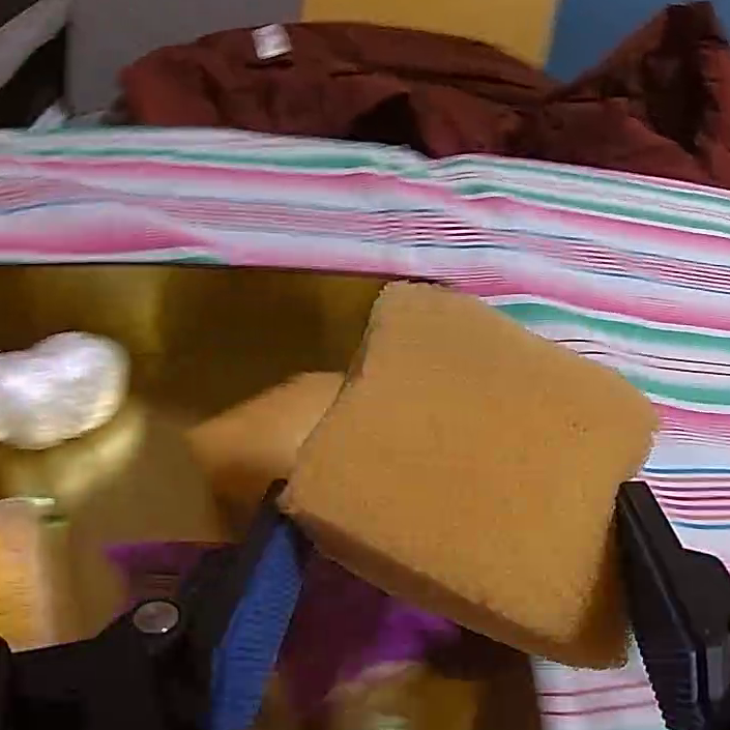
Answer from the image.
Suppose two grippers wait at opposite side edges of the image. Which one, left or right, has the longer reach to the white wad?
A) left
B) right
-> B) right
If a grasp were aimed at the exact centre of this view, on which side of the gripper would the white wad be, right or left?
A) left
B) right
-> A) left
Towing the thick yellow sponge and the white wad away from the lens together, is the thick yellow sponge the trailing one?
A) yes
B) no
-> A) yes
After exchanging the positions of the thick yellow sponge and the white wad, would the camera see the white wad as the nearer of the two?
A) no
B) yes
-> B) yes
